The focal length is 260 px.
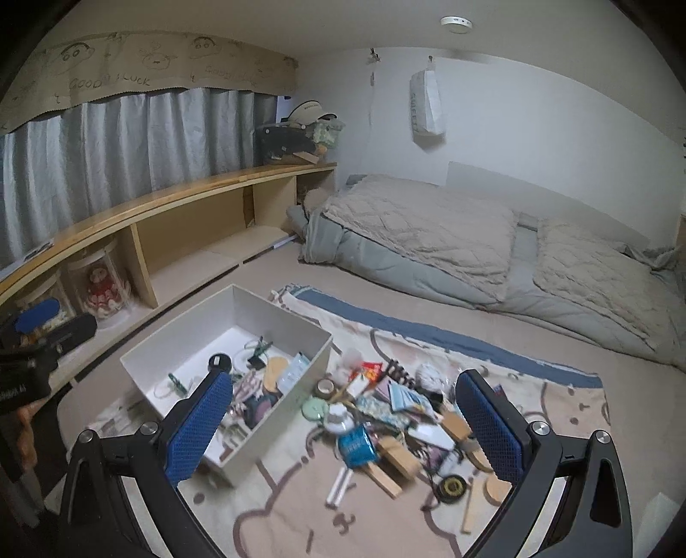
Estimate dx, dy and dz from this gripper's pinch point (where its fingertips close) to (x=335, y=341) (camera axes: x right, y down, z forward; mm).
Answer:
(-22, 70, 479)

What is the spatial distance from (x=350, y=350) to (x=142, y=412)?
1.434 ft

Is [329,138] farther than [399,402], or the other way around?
[329,138]

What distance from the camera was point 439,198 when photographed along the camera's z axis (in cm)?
95.7

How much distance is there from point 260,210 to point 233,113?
493 millimetres

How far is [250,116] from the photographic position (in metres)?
0.979

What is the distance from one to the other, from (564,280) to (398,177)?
85.6cm

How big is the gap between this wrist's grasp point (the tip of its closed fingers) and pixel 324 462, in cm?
32.6

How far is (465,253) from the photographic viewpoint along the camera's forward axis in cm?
79.8

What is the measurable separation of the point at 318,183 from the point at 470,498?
1413 mm

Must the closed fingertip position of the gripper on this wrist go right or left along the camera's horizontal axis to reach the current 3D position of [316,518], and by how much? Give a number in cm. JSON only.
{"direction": "left", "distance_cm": 4.2}

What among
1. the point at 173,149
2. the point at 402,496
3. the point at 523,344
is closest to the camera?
the point at 402,496

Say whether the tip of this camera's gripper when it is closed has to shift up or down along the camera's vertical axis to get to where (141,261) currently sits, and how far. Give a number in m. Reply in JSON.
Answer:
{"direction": "up", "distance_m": 0.121}

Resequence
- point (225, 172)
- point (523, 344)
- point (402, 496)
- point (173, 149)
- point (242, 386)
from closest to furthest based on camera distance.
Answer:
point (402, 496) → point (242, 386) → point (523, 344) → point (173, 149) → point (225, 172)

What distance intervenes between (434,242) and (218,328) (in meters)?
0.698

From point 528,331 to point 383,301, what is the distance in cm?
48.2

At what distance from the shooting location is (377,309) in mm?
753

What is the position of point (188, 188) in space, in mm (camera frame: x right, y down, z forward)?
(-448, -304, 619)

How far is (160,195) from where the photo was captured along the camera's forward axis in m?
0.565

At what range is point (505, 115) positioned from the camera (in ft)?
2.560

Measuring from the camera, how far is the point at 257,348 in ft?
1.802

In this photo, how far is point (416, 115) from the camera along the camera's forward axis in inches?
35.15

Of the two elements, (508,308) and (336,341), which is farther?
(508,308)

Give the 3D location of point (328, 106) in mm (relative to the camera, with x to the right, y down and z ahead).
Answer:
(-86, -966, 1107)

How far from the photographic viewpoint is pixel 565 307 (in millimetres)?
658

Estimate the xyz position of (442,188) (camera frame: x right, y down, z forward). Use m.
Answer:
(0.417, -0.455, 1.012)

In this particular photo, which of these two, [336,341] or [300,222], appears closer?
[336,341]
